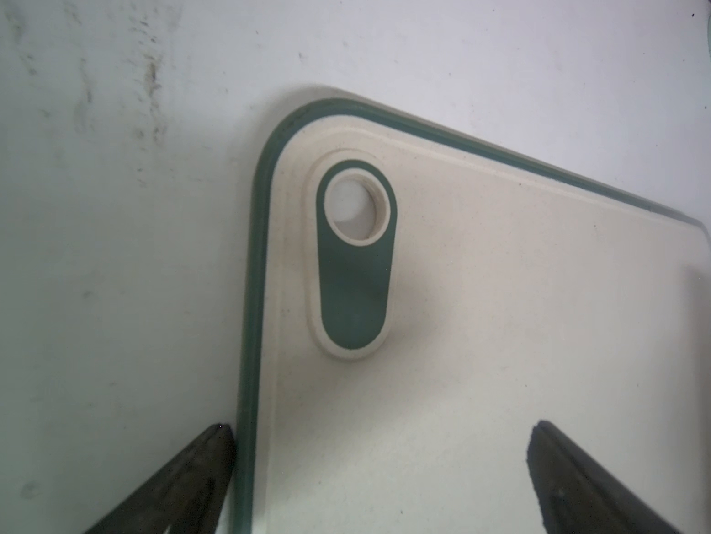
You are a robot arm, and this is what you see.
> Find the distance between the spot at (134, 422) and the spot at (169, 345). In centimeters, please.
2.1
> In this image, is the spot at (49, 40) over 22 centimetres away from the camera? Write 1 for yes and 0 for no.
0
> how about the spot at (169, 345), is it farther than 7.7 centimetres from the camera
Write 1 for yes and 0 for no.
1
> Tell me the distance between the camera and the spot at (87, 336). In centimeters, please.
9.1
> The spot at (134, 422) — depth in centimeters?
9.4
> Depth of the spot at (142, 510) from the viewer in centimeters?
6.7
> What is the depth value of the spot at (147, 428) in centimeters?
9.4
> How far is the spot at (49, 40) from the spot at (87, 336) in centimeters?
7.6
